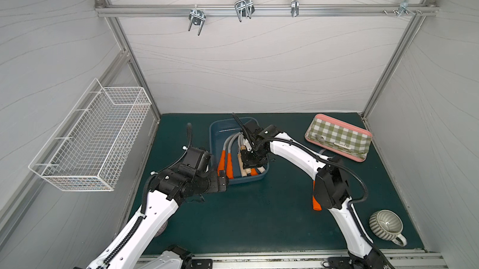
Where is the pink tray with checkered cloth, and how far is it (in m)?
(340, 137), 1.135 m
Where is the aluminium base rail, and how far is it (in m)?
(341, 267), 0.749 m
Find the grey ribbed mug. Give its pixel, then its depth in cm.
(387, 224), 84.9 cm
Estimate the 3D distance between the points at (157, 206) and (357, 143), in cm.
97.1
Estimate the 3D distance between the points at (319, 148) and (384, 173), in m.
0.31
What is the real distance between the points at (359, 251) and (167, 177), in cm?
58.5
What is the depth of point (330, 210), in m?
0.60
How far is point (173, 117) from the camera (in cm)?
121.9
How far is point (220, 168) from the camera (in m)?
1.00
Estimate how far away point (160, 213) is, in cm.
46.0
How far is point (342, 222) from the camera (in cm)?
62.9
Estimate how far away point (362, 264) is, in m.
0.66
